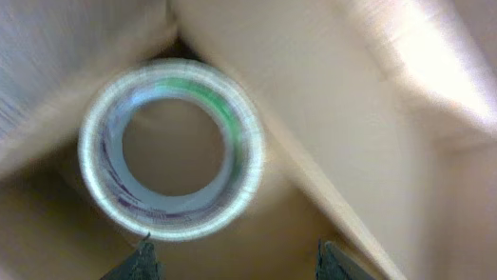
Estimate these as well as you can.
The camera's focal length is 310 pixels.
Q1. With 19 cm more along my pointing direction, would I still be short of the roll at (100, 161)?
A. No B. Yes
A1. A. No

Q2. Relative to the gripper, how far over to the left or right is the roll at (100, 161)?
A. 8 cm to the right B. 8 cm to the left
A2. B. 8 cm to the left

